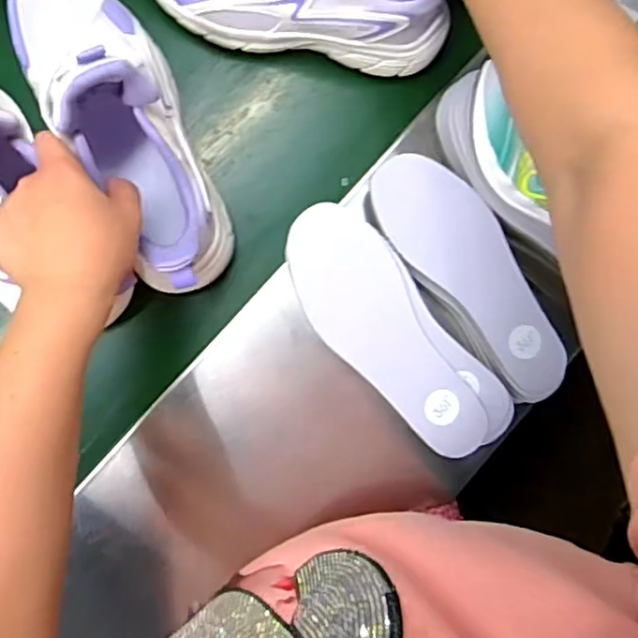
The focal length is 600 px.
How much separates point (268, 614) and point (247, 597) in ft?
0.042

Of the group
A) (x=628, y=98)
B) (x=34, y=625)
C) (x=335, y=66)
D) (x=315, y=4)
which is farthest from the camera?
(x=335, y=66)

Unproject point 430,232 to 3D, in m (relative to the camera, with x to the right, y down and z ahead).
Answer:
(0.087, -0.069, 0.460)

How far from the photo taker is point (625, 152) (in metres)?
0.233

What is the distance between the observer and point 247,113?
486 mm

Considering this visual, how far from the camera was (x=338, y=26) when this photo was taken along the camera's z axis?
42.7 cm

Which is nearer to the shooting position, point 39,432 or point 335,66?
point 39,432

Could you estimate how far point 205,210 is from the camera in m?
0.412

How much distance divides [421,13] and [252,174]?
0.592ft

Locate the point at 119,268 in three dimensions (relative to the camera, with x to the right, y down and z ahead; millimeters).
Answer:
(-116, -31, 345)

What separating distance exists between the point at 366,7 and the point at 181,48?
0.158 metres

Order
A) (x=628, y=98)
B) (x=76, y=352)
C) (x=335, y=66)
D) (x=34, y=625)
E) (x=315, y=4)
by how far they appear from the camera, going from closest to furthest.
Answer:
(x=628, y=98)
(x=34, y=625)
(x=76, y=352)
(x=315, y=4)
(x=335, y=66)

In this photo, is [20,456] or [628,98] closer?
[628,98]

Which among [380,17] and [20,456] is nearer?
[20,456]

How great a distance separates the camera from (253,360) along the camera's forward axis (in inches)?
22.93

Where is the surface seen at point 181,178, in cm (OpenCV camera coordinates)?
(-9.3, -9.6, 39.7)

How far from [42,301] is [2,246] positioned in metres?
0.054

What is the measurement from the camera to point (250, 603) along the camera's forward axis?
27.6 centimetres

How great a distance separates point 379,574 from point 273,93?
1.250 feet

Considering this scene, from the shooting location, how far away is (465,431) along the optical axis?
45.7cm

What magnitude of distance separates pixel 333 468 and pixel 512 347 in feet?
0.666

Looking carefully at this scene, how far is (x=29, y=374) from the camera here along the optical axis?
30.1cm

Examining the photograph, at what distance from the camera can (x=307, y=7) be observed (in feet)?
1.364
